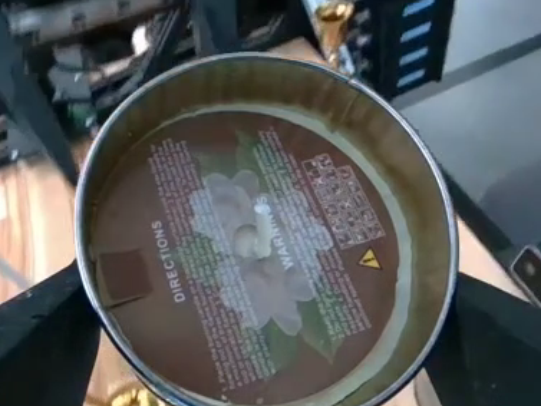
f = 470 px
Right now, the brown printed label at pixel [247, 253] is 1.3 centimetres from the gripper tips.
